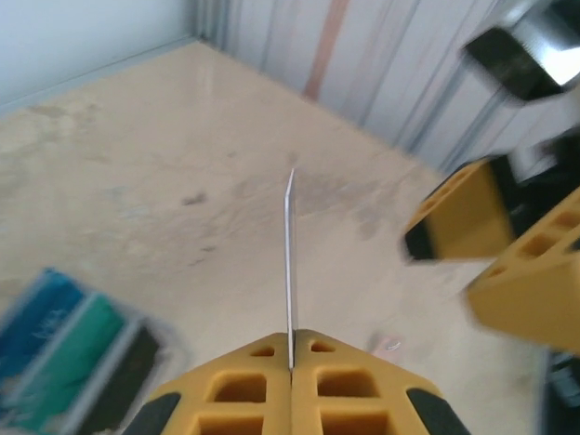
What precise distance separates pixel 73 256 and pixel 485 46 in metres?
0.384

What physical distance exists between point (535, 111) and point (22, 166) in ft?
2.302

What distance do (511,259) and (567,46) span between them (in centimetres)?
9.4

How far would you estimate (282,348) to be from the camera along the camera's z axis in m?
0.081

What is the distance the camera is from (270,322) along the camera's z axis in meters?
0.367

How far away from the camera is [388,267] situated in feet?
1.476

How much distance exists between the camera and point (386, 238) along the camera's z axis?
1.574 feet

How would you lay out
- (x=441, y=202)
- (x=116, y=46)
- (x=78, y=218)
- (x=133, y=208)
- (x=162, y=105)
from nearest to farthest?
(x=441, y=202)
(x=78, y=218)
(x=133, y=208)
(x=162, y=105)
(x=116, y=46)

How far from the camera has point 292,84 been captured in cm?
73.2

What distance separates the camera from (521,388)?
387 millimetres

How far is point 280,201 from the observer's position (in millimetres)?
476

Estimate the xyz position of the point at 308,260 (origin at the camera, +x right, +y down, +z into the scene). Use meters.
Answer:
(0.021, 0.051, 0.427)

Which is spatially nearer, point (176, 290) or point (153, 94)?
point (176, 290)

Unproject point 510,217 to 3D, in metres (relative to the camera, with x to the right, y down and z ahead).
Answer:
(0.121, 0.000, 0.198)

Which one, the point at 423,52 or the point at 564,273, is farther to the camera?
the point at 423,52

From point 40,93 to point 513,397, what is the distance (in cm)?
70.1

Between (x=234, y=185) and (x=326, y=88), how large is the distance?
336 millimetres

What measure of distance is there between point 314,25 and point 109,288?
1.803 feet

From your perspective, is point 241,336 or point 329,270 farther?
point 329,270

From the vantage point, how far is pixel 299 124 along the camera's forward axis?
599 mm

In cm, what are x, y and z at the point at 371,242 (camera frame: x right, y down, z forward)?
(10.5, 3.2, 46.9)

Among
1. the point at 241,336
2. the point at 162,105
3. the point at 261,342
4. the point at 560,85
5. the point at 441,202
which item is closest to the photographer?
the point at 261,342

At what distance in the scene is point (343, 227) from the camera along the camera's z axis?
0.475 metres
